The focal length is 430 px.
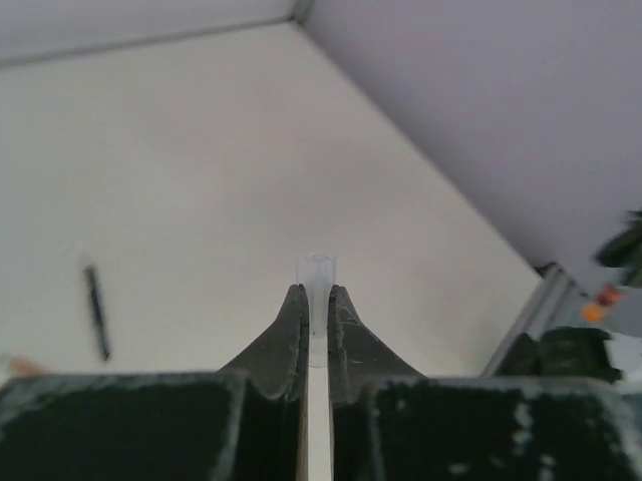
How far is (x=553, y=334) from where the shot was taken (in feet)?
1.685

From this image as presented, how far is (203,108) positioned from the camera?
65.1 cm

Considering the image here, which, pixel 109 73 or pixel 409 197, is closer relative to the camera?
pixel 109 73

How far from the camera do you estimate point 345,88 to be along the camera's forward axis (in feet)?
2.733

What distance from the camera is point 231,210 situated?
1.873 feet

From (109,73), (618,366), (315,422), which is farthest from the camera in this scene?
(109,73)

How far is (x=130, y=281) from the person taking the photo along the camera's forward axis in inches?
18.44

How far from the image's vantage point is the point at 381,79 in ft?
2.851

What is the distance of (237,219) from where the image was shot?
0.567 metres

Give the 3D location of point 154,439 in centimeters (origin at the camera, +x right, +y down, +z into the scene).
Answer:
(-1.2, 1.4, 3.1)

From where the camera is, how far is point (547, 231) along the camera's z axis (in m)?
0.793

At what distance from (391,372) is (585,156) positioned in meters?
0.770

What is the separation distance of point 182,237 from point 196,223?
0.028 metres

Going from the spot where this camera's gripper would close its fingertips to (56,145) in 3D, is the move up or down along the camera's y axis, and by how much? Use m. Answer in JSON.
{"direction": "up", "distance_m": 0.133}

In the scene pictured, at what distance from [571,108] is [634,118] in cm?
8.8

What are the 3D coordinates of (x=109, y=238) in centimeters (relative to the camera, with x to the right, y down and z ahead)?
(-23.7, -0.2, 48.4)

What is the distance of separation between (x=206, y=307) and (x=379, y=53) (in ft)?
2.041

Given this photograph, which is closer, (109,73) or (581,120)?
(109,73)

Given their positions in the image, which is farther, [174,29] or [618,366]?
[174,29]

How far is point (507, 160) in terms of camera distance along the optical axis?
78.3 centimetres

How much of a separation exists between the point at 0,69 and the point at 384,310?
0.585m

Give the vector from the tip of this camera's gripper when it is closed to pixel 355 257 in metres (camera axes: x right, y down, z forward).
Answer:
(0.049, 0.005, 0.466)

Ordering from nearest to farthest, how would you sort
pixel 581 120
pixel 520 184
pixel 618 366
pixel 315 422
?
1. pixel 315 422
2. pixel 618 366
3. pixel 581 120
4. pixel 520 184

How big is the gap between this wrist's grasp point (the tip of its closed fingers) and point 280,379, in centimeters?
7.8

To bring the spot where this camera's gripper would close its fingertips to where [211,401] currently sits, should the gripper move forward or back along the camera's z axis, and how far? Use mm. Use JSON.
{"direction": "back", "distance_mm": 117}

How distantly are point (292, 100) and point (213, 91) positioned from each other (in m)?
0.138

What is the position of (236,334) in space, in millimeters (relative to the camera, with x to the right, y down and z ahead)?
(-95, 105, 484)
